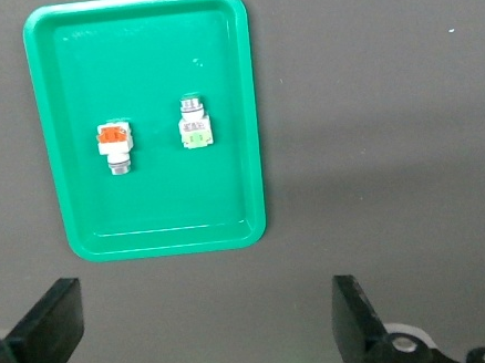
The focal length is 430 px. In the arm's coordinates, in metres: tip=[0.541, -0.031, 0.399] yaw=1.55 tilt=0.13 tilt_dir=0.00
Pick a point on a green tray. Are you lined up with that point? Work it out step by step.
Green tray: pixel (113, 60)
Going straight down, the gripper lands at: (227, 122)
Error right in the picture ≈ -0.140 m
Error up in the picture ≈ 0.083 m
Picture right, in the arm's axes = (cos(yaw), sin(yaw)) = (cos(1.55), sin(1.55)) = (0.021, 1.000)
Picture up, in the arm's axes = (-sin(yaw), cos(yaw)) = (-1.000, 0.021)
Move = error right × picture right + error up × picture up = -0.140 × (0.021, 1.000) + 0.083 × (-1.000, 0.021) = (-0.086, -0.138) m
New position = tip + move = (0.541, -0.031) + (-0.086, -0.138) = (0.455, -0.169) m
Length of the move = √((-0.086)² + (-0.138)²) = 0.163 m
Lined up (within 0.02 m)? 0.163 ≥ 0.02, so no
